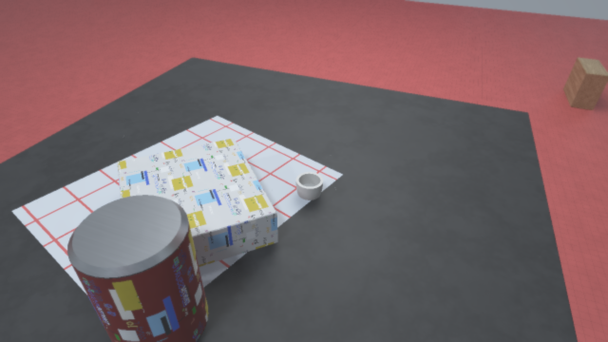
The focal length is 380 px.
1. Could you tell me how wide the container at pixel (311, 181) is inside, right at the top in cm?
2.5 cm
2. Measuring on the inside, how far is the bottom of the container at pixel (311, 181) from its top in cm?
1.4 cm
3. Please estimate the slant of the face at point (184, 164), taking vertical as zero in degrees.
90°
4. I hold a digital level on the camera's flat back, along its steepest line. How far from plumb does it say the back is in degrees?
36°
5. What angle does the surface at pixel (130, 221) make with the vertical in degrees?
90°
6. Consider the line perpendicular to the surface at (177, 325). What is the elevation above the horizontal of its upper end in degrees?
0°
